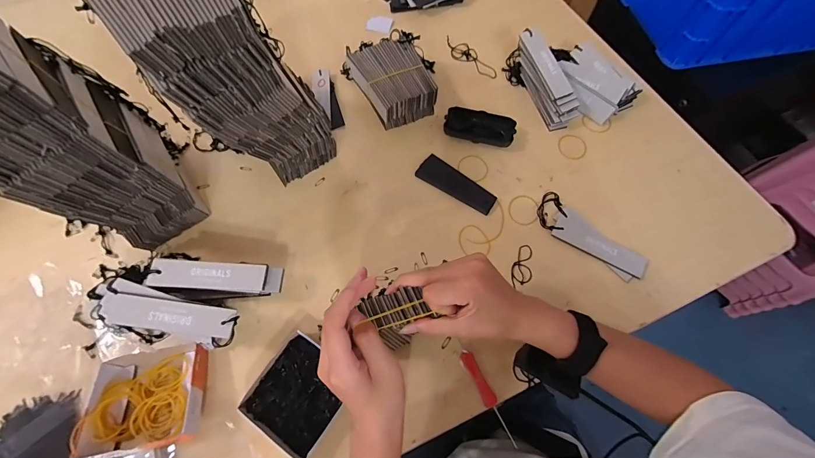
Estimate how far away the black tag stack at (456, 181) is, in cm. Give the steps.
Opposite edges: (421, 163), (492, 207)
Real size ≈ 12.8 cm
Size in pixels = √((492 − 421)² + (207 − 163)²) = 84 px
Focal length ≈ 350 px
Distance = focal length × real size ÷ size in pixels = 350 × 12.8 ÷ 84 = 53.3 cm
